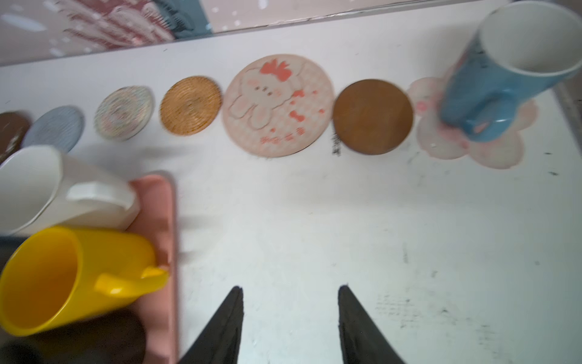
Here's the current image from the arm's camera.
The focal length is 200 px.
(1) fingertips—the blue handled mug distance (inches)? Round it.
Solution: 13
(2) How far must the end effector move forward until its tips are level with the large pink cartoon round coaster at pixel (277, 105) (inches)? Round it.
Solution: 11
(3) Estimate the sideways and vertical offset of the pink flower-shaped coaster at pixel (443, 140) from the gripper's line of sight. Answer in inches. Round it. Use signs: + is right and down.
Solution: (8, 0)
(4) How far ahead of your fingertips is the pink flower-shaped coaster at pixel (443, 140), counting only the way the gripper faces (inches)? Round it.
Solution: 8
(5) Is the arm lined up on the large pink cartoon round coaster at pixel (277, 105), give or take 1 in?
Solution: No.
